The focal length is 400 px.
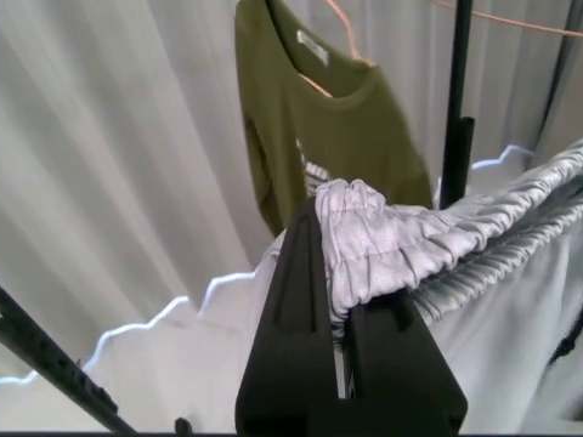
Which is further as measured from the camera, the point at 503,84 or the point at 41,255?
the point at 503,84

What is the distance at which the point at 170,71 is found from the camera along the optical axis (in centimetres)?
100.8

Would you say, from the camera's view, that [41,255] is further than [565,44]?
No

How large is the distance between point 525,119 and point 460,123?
130.4 cm

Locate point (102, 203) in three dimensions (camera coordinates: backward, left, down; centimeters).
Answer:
(-111.5, 53.7, -4.3)

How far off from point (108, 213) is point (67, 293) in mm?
313

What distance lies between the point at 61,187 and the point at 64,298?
38.6 cm

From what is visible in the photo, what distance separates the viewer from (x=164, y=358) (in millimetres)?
1271

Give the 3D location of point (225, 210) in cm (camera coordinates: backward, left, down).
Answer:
(-129.0, 21.7, -2.5)

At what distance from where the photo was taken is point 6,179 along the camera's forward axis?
97.8cm

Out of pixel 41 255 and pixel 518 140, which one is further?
pixel 518 140

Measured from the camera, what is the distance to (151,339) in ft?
4.39

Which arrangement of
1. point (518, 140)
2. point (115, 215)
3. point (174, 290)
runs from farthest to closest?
point (518, 140)
point (174, 290)
point (115, 215)

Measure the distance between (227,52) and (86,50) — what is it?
13.26 inches

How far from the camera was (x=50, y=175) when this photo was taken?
1.01 metres

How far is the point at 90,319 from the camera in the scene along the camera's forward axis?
130.4 cm

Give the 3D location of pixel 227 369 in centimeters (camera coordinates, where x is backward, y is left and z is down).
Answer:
(-120.4, 19.6, 46.4)

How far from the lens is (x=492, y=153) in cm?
175.4

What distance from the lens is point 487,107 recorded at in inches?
61.80

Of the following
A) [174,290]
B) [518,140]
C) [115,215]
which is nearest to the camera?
[115,215]

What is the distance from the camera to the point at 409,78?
1345mm

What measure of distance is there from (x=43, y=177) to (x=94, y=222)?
0.605 feet

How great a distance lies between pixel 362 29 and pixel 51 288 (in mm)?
1214
